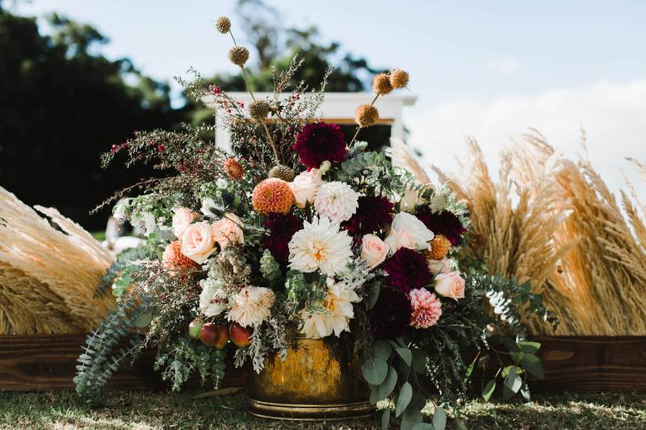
Question: please estimate depth for the vase base at (310, 410)
Answer: 7 feet

Question: Find the distance between the dried flower stem at (254, 99) and the brass planter at (310, 385).
Answer: 2 feet

Question: Is the gap between the camera and the point at (429, 335) smaller than 10 feet? Answer yes or no.
Answer: yes

Question: Let me check the distance from the floral arrangement at (298, 253) to the vase base at (310, 410).
Answer: 1 foot

Question: Need depth of the brass planter at (310, 385) from the camera.
Answer: 7 feet

